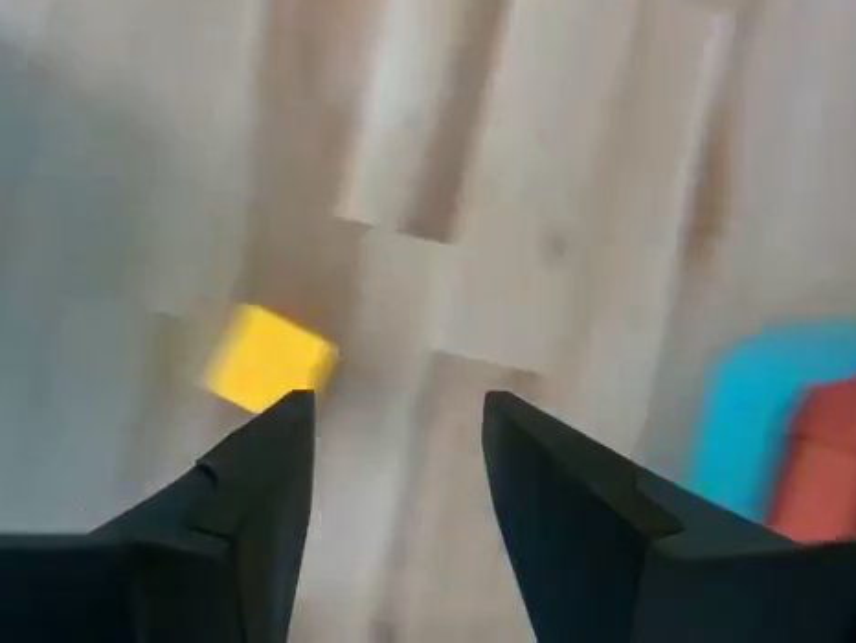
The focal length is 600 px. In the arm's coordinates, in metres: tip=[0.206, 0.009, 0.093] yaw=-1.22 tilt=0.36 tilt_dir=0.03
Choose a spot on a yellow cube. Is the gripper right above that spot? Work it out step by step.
Yellow cube: at (274, 359)
Where the gripper would land: (349, 365)
Gap right in the picture ~ -0.026 m
Gap up in the picture ~ 0.005 m
Picture right, in the arm's axes = (cos(yaw), sin(yaw)) = (cos(-1.22), sin(-1.22)) = (0.344, -0.939)
Picture up, in the arm's axes = (-sin(yaw), cos(yaw)) = (0.939, 0.344)
Move = gap right * picture right + gap up * picture up = -0.026 * (0.344, -0.939) + 0.005 * (0.939, 0.344) = (-0.004, 0.026) m
Target = tip + move = (0.206, 0.009) + (-0.004, 0.026) = (0.202, 0.035) m
Distance to move = sqrt((-0.004)**2 + 0.026**2) = 0.026 m
Lined up (within 0.02 m)? 0.026 >= 0.02, so no
